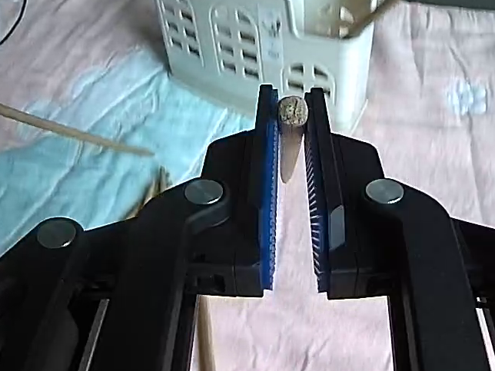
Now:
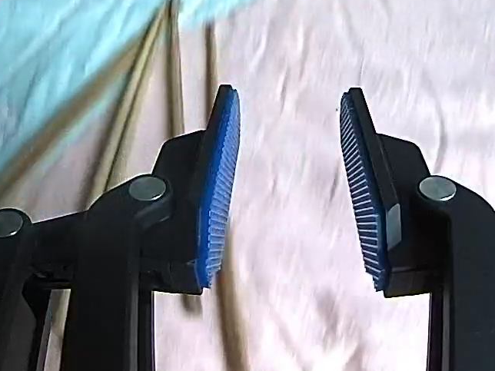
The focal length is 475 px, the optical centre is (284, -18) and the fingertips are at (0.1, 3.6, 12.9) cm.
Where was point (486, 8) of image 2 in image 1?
[455, 189]
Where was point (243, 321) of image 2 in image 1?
out of view
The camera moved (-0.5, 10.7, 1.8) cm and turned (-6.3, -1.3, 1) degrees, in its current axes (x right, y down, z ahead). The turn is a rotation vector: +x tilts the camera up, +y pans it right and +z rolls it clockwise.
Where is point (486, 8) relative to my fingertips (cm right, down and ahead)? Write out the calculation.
Same point in image 1: (455, 189)
Lens distortion: too large to triangulate
Depth by eye ~ 33.4 cm
Right of the camera ~ 15.2 cm
Down from the camera ~ 1.9 cm
Offset = (right, down, depth) - fingertips = (15.2, 1.9, 33.4) - (0.1, 3.6, 12.9) = (15.1, -1.7, 20.5) cm
Between the fingers? no
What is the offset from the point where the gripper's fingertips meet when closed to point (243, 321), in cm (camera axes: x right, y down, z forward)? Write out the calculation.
Same point in image 1: out of view, so can't triangulate
Depth by eye ~ 18.1 cm
Right of the camera ~ -1.9 cm
Down from the camera ~ 16.0 cm
Offset = (right, down, depth) - fingertips = (-1.9, 16.0, 18.1) - (0.1, 3.6, 12.9) = (-2.0, 12.4, 5.2) cm
Between the fingers? no
